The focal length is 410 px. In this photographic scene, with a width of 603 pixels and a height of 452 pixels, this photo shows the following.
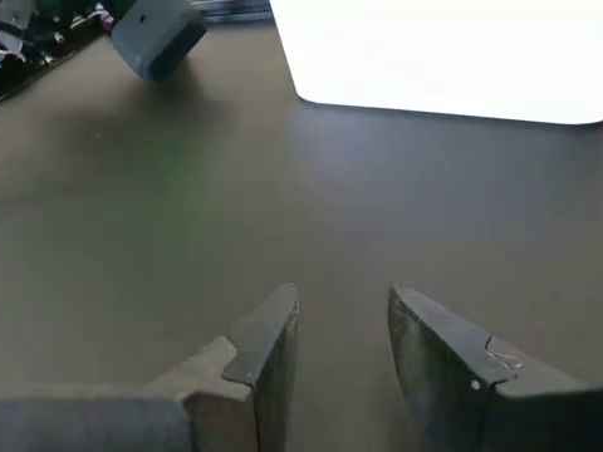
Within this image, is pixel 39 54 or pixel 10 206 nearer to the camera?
pixel 10 206

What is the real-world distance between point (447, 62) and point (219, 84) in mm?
159

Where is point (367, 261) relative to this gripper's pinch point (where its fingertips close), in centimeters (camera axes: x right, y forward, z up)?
(1.3, 4.4, 0.7)

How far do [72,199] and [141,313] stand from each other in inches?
3.89

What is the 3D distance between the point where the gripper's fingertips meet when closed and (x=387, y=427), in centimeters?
3.7

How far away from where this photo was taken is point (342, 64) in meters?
0.225

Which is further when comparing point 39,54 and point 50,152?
point 39,54

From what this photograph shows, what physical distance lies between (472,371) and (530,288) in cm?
8.8

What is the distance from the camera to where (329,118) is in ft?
0.764

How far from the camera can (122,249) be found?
179 millimetres

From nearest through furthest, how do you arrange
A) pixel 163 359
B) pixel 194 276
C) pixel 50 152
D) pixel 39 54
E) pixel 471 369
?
pixel 471 369, pixel 163 359, pixel 194 276, pixel 50 152, pixel 39 54

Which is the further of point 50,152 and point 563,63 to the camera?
point 50,152

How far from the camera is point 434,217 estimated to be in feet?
0.538

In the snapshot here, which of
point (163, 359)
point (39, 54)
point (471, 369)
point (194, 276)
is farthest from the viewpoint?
point (39, 54)

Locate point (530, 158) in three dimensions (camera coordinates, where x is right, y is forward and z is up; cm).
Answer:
(10.3, 18.0, 3.0)

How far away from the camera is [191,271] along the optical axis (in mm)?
163

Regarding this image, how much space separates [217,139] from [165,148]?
0.031 meters

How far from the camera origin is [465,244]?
15.1 centimetres

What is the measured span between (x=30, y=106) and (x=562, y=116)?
0.359 metres

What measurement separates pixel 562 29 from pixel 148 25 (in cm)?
24.7

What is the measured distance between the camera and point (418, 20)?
0.624 ft

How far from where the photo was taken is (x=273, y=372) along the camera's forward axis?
7.1cm

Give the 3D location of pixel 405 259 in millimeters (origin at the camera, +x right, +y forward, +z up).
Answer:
(39, 151, -12)

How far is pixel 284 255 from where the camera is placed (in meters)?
0.162

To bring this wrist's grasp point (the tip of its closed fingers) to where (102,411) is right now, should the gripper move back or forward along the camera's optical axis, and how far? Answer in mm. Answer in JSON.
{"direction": "back", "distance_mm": 75}

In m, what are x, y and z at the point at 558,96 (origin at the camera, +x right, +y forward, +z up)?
(0.122, 0.190, 0.062)

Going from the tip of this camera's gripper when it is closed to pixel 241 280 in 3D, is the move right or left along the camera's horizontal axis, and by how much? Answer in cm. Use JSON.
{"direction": "left", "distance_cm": 3.4}
